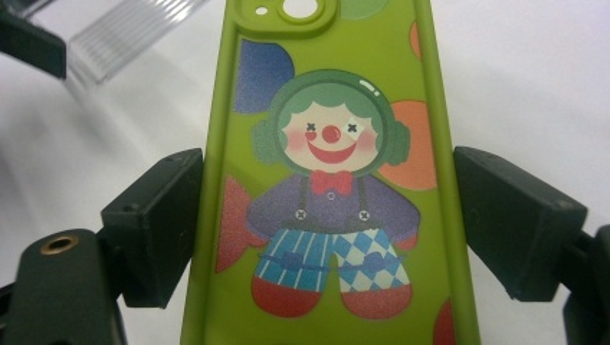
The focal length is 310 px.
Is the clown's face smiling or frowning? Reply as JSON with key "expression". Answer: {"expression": "smiling"}
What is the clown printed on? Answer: A green phone case
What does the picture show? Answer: A green phone case with a cartoon clown printed on it sits between black gripper fingers over a white surface.
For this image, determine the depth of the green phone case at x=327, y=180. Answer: 8.6 centimetres
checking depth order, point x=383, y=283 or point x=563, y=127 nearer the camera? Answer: point x=383, y=283
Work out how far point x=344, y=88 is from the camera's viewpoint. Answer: 9.5 centimetres
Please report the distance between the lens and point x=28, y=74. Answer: 32.0 centimetres
